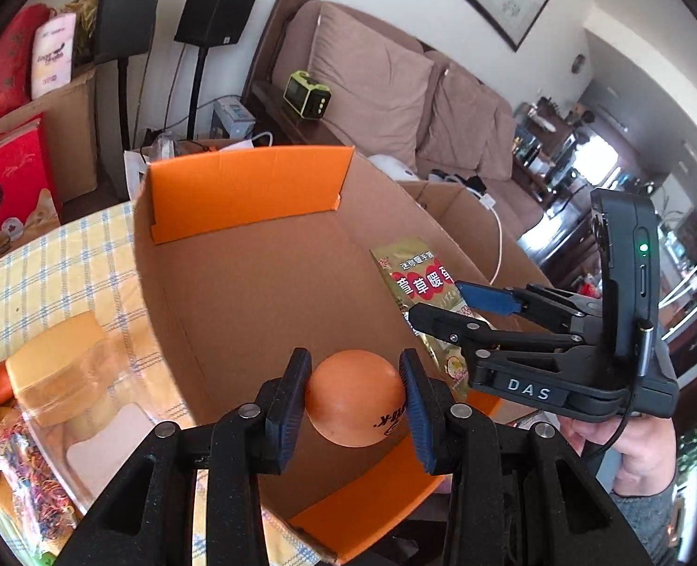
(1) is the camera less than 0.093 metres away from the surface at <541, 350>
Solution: no
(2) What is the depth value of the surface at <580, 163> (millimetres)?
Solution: 2649 millimetres
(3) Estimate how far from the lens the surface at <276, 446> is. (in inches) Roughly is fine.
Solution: 3 inches
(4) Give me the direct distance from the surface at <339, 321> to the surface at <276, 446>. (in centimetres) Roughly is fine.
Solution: 21 centimetres
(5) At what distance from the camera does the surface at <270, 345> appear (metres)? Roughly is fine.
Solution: 0.23 metres
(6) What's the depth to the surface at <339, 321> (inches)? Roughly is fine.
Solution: 11 inches
